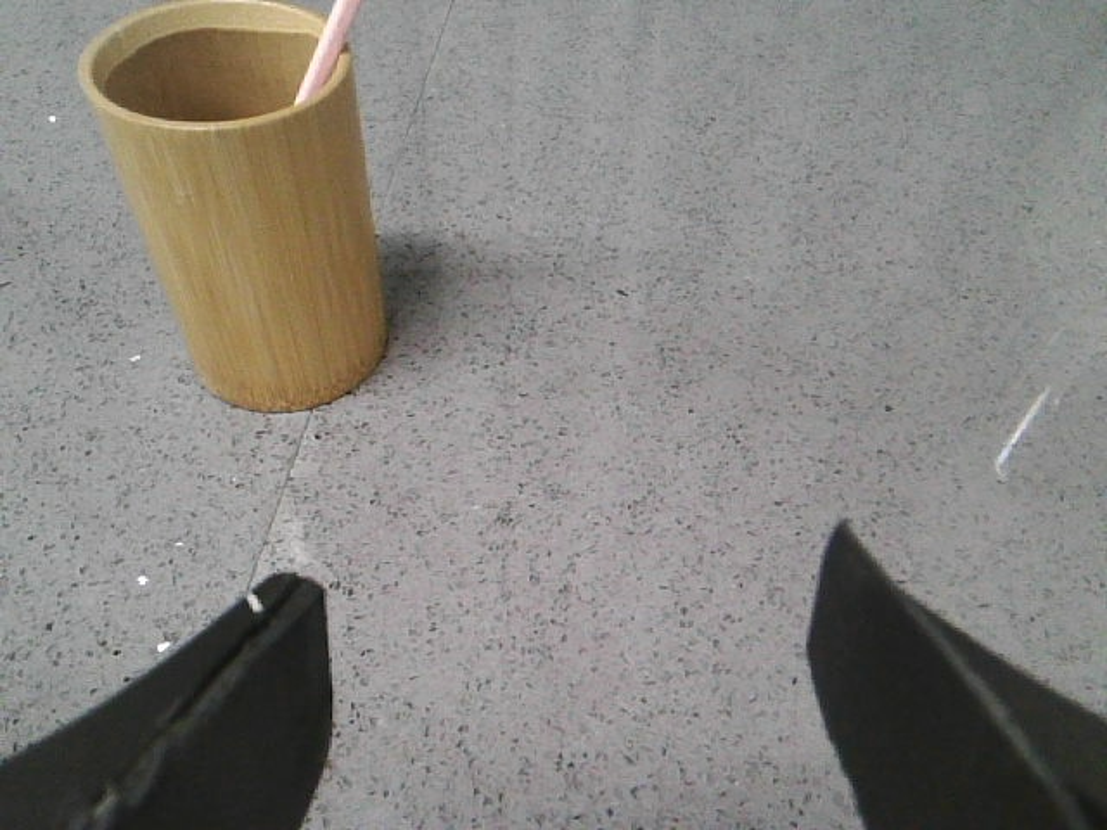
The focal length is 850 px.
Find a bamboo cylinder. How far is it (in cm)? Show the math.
Position in the image: (244, 182)
Edges: (147, 241), (363, 154)
Size in the image = √((363 - 147)² + (241 - 154)²) = 233 px
Real size ≈ 7.8 cm
Depth = focal length × real size / size in the image = 850 × 7.8 / 233 = 28.5 cm
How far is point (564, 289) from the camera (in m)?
0.40
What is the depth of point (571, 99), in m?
0.51
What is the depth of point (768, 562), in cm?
31.1
